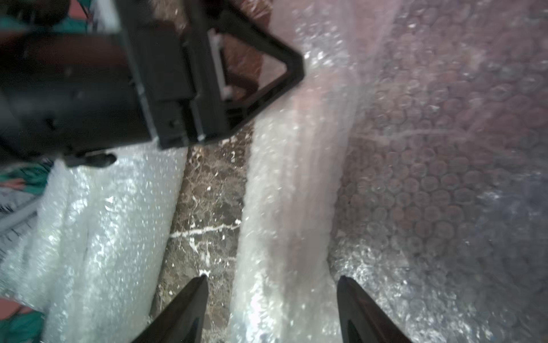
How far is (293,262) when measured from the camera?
131 mm

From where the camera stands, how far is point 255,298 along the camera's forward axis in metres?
0.128

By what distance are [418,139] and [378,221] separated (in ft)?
0.203

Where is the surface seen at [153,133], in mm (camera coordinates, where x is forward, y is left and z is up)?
(88, 54, 18)

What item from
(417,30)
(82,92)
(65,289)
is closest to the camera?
(82,92)

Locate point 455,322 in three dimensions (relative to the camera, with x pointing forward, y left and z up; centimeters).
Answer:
(12.0, -11.5, -8.6)

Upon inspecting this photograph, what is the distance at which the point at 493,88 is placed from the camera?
12.0cm

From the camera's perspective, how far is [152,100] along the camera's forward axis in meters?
0.085

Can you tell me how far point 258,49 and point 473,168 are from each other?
0.151 metres

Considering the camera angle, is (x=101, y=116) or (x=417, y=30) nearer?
(x=101, y=116)

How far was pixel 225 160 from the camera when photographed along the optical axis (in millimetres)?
229

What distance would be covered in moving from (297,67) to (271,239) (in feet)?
0.353

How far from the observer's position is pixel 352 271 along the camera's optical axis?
15.1 cm

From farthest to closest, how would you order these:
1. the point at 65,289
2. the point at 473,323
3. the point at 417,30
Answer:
the point at 65,289
the point at 417,30
the point at 473,323

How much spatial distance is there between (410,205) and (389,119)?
61 mm

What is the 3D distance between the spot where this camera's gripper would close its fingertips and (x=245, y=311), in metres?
0.051

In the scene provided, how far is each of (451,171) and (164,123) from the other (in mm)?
174

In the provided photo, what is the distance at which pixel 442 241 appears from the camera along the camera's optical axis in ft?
0.413

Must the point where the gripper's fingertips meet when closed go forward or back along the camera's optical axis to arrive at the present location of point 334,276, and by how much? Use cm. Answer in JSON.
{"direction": "forward", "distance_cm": 6.2}

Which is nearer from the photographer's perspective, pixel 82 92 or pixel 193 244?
pixel 82 92

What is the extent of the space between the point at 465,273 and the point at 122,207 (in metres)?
0.306

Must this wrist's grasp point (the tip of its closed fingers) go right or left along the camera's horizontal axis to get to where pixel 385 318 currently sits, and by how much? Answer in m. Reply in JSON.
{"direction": "right", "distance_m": 0.038}

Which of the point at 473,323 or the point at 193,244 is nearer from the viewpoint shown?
the point at 473,323

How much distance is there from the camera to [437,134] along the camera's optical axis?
0.132m

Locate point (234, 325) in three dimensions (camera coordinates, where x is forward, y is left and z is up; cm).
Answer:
(13.3, 2.6, -9.7)

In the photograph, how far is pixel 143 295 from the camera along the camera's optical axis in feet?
0.822

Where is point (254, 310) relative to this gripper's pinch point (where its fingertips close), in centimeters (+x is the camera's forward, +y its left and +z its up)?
(3.2, 1.2, -3.3)
